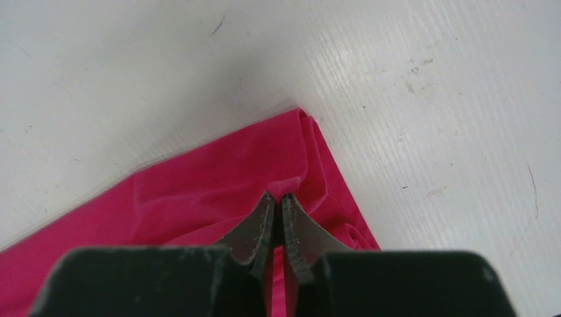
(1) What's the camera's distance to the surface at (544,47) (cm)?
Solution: Looks like 18.2 cm.
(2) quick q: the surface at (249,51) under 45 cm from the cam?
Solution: Yep.
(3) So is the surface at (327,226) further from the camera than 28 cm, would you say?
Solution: Nope.
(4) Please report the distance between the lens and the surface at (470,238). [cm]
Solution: It's 22.9 cm away.
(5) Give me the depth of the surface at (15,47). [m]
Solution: Roughly 0.194 m from the viewpoint.
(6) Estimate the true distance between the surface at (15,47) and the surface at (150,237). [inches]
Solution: Looks like 6.3 in.
